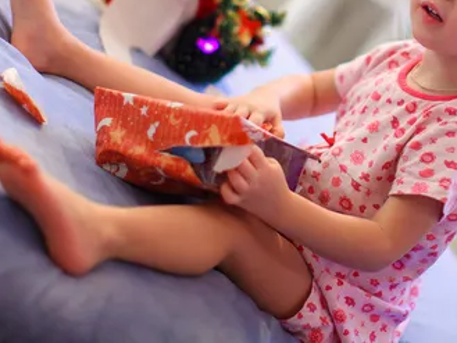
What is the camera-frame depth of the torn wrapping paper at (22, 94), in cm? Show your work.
Edges: (5, 69), (40, 125)
Actual size parallel to the image plane ≈ 6.2 cm
Size in pixels = √((40 − 5)² + (125 − 69)²) = 66 px
Focal length ≈ 730 px
Distance = focal length × actual size ÷ size in pixels = 730 × 6.2 ÷ 66 = 68.6 cm
